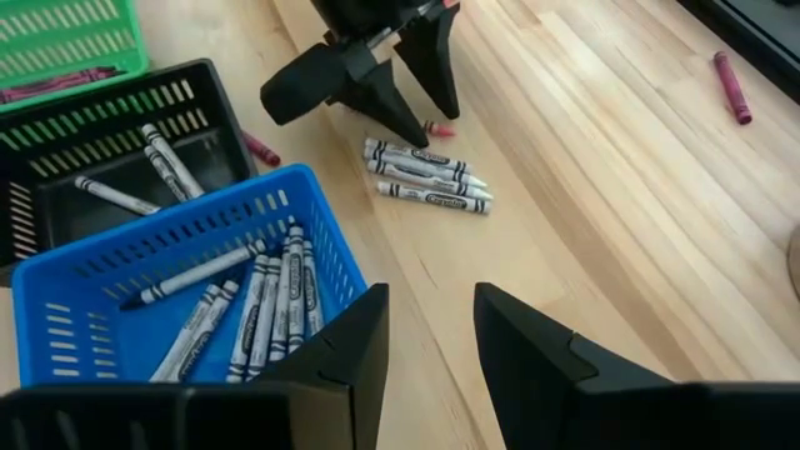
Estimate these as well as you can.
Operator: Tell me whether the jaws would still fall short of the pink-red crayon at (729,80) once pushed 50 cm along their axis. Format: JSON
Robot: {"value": false}
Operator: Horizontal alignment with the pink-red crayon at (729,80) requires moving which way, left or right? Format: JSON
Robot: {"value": "right"}
